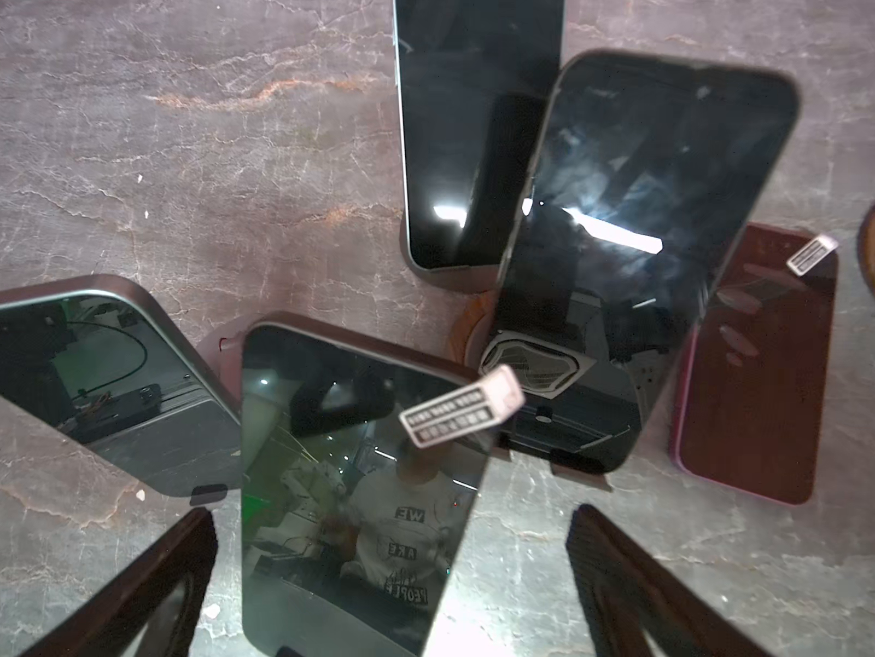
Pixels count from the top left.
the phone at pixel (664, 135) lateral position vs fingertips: Right 9.0 cm
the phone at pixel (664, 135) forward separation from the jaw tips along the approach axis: 6.7 cm
